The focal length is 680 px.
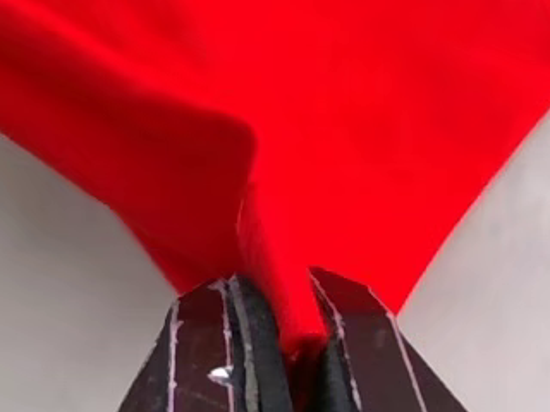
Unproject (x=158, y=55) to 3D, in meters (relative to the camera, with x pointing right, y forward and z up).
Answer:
(-0.022, 0.123, 0.028)

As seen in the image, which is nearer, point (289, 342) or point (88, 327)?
point (289, 342)

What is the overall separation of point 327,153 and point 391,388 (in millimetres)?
62

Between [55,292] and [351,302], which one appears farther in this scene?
[55,292]

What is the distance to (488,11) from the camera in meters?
0.127

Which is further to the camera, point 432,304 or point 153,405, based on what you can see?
point 432,304

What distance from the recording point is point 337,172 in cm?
12.2

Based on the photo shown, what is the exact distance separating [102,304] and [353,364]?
2.85 inches

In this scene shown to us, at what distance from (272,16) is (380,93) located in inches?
0.97

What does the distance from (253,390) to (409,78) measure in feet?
0.253

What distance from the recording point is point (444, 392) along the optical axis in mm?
68

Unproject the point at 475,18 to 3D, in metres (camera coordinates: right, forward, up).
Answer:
(0.036, 0.127, 0.034)

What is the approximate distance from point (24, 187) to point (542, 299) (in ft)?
0.323

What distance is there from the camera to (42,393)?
0.426 feet

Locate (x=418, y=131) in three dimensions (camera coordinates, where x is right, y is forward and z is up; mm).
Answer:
(26, 124, 13)

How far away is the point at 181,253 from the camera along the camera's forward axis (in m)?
0.119

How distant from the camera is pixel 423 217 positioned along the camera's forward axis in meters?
0.123

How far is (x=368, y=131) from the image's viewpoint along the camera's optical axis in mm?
124

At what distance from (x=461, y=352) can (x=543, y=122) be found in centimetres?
4.3

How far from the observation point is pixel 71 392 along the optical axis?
0.129 meters

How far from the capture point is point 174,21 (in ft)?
0.406
